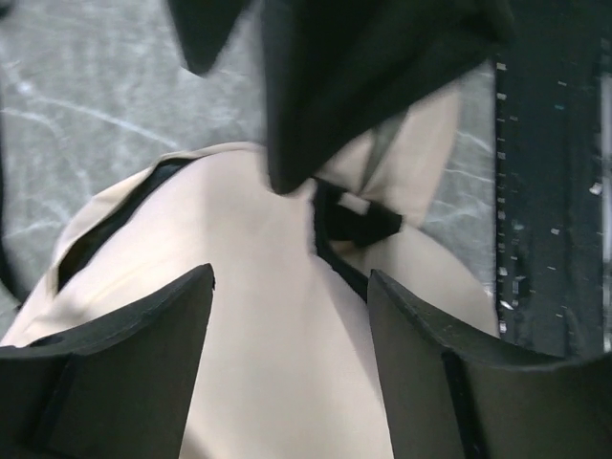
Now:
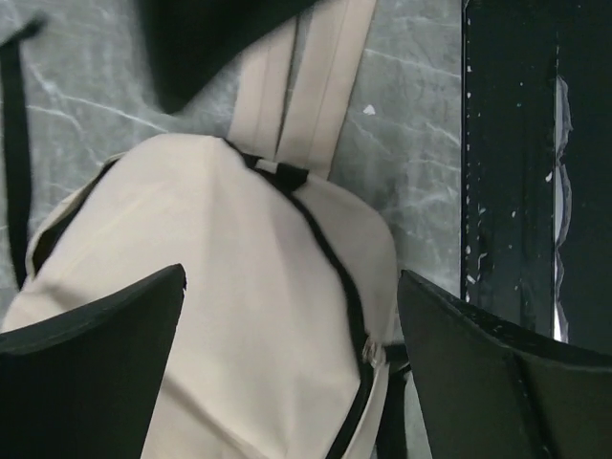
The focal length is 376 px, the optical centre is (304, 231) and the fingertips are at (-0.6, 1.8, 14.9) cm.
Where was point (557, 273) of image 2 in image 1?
[608, 299]
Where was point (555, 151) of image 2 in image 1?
[601, 159]
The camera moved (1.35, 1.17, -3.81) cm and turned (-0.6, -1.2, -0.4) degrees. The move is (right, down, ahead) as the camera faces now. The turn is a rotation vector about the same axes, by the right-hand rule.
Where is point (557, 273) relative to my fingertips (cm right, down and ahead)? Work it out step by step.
In image 1: (608, 299)
Lens distortion: small
With the camera's turn undone = (608, 299) rotated by (0.6, 1.2, 0.4) degrees = (620, 298)
Disparity in x = 620 - 557 = 63 px
Pixels from centre = 620 - 304 = 316 px
Depth = (focal length * move right - pixels from centre * move ahead) / disparity = (376 * 1.35 - 316 * (-3.81)) / 63 = (507.6 - (-1203.96)) / 63 = 1711.56 / 63 = 27.2 cm
Right of the camera ≈ 18.6 cm
Down from the camera ≈ 3.1 cm
From the fingertips = (right, down, depth) - fingertips = (18.6, 3.1, 27.2) - (-0.6, 1.8, 14.9) = (19.2, 1.3, 12.3) cm
Between the fingers? no
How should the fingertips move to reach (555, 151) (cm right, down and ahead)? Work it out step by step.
In image 1: (601, 159)
Lens distortion: small
With the camera's turn undone = (601, 159) rotated by (0.6, 1.2, 0.4) degrees = (615, 156)
Disparity in x = 615 - 555 = 60 px
Pixels from centre = 615 - 304 = 311 px
Depth = (focal length * move right - pixels from centre * move ahead) / disparity = (376 * 1.35 - 311 * (-3.81)) / 60 = (507.6 - (-1184.91)) / 60 = 1692.51 / 60 = 28.2 cm
Right of the camera ≈ 19.1 cm
Down from the camera ≈ -6.1 cm
From the fingertips = (right, down, depth) - fingertips = (19.1, -6.1, 28.2) - (-0.6, 1.8, 14.9) = (19.7, -7.9, 13.3) cm
Between the fingers? no
